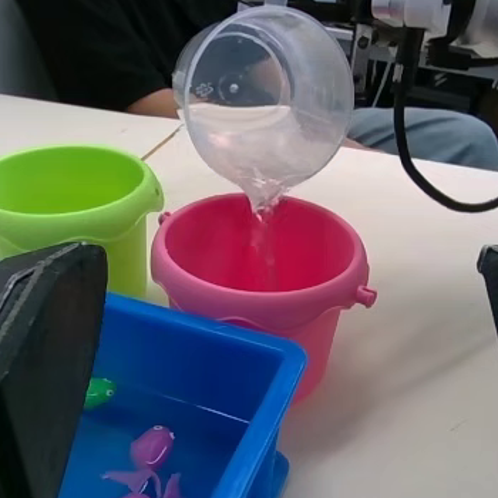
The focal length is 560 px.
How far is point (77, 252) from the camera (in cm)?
8.3
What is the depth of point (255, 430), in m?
0.21
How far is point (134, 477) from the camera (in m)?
0.26
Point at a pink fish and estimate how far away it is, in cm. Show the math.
Position in the image: (148, 451)
Edge pixels: (130, 490), (145, 431)
Span in the image = sqrt((145 - 130)^2 + (490 - 431)^2) = 61 px
Actual span ≈ 3.0 cm
Distance = focal length * actual span / span in the image = 560 * 3.0 / 61 = 27.5 cm
